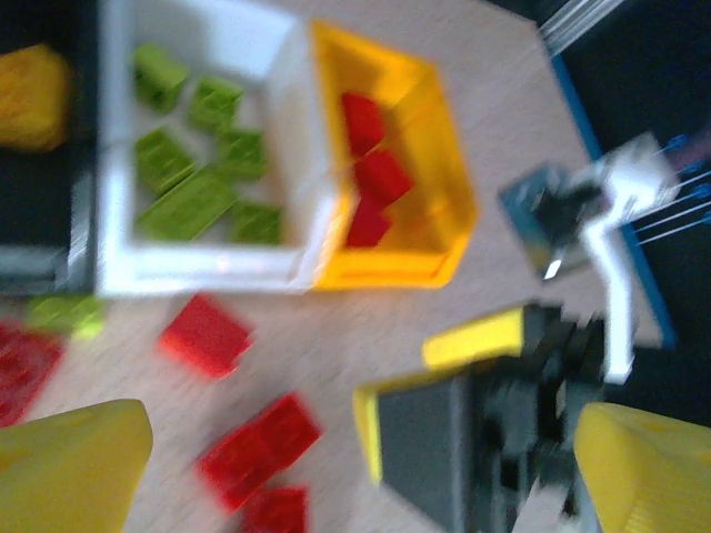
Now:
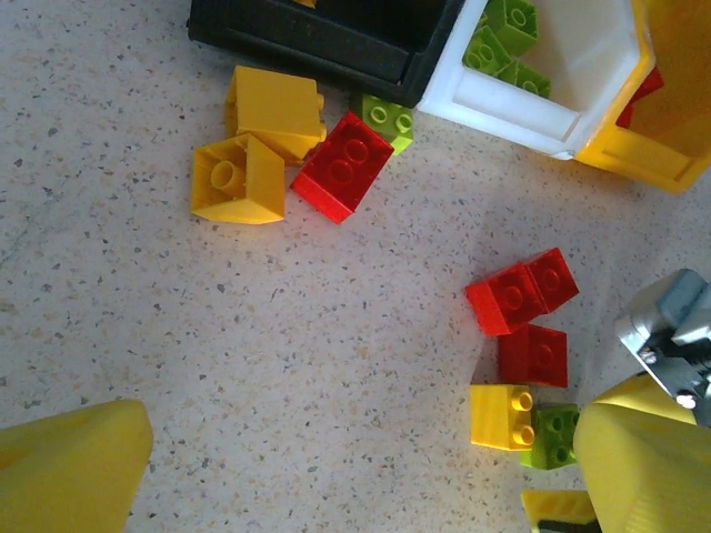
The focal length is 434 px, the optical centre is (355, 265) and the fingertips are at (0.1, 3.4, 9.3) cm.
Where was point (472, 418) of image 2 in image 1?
out of view
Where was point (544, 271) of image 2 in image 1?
[277, 424]
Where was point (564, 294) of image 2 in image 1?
[304, 442]
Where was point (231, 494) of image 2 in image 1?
out of view
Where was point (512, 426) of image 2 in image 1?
out of view
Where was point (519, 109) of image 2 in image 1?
[226, 264]
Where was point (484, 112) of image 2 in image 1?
[183, 278]
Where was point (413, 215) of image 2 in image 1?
[127, 392]
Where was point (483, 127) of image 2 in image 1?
[189, 289]
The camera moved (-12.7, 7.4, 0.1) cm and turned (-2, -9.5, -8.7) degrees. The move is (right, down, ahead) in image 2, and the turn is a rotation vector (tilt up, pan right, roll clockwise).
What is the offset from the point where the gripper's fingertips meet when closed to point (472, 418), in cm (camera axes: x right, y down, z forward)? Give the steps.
Match in image 1: out of view, so can't triangulate
Depth ≈ 23.7 cm
Right of the camera = (x − centre x) × depth / focal length = (472 − 355) × 23.7 / 434 = 6.4 cm
Down from the camera = (y − centre y) × depth / focal length = (418 − 265) × 23.7 / 434 = 8.4 cm
From the fingertips = (right, down, depth) − fingertips = (6.4, 8.4, 23.7) − (0.1, 3.4, 9.3) = (6.3, 5.0, 14.4) cm
Between the fingers? no
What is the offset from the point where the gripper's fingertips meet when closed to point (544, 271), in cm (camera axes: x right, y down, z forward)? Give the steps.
Match in image 1: (277, 424)
Lens distortion: small
With the camera's turn undone = (277, 424) rotated by (2, 9.5, 8.7) degrees = (329, 396)
Disparity in x = 329 − 544 = -215 px
Pixels from centre = 329 − 355 = -26 px
Depth = (focal length × move right − pixels from centre × move ahead) / disparity = (434 × (-12.7) − (-26) × 0.1) / (-215) = (-5511.8 − (-2.6)) / (-215) = -5509.2 / (-215) = 25.6 cm
Right of the camera ≈ 11.3 cm
Down from the camera ≈ 0.3 cm
From the fingertips = (right, down, depth) − fingertips = (11.3, 0.3, 25.6) − (0.1, 3.4, 9.3) = (11.2, -3.1, 16.3) cm
Between the fingers? no
